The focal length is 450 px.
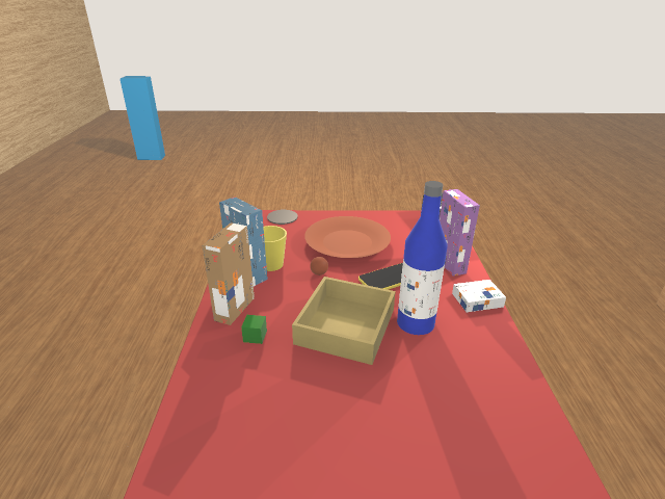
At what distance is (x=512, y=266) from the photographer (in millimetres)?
2530

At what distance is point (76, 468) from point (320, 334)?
3.855 ft

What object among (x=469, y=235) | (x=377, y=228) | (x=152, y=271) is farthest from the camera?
(x=152, y=271)

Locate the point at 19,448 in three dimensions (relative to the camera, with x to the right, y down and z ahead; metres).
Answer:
(-1.059, 0.673, 1.527)

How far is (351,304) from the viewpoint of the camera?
0.96m

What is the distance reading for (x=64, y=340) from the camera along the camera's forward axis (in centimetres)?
198.4

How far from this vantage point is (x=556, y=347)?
1971 mm

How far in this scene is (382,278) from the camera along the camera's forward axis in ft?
3.41

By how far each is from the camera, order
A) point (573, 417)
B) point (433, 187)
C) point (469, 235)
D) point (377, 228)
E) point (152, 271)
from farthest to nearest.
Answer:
point (152, 271) > point (573, 417) > point (377, 228) > point (469, 235) > point (433, 187)

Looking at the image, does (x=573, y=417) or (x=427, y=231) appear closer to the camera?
(x=427, y=231)

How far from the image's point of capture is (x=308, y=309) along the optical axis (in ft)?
2.91

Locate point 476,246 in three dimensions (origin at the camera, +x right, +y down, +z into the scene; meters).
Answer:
(0.865, -0.016, 2.716)

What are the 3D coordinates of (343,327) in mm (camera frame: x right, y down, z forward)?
(22, 156, 897)

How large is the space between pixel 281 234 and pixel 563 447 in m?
0.71

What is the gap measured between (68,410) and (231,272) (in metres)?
1.24

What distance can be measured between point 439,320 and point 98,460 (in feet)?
4.16

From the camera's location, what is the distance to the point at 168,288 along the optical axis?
2324mm

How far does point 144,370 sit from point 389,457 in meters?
1.46

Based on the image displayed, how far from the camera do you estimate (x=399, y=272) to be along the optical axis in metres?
1.06

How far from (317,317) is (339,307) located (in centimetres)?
5.7

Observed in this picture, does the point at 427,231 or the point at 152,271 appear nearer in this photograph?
the point at 427,231

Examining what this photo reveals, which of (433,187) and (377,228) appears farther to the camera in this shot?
(377,228)

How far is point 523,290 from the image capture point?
233.5cm
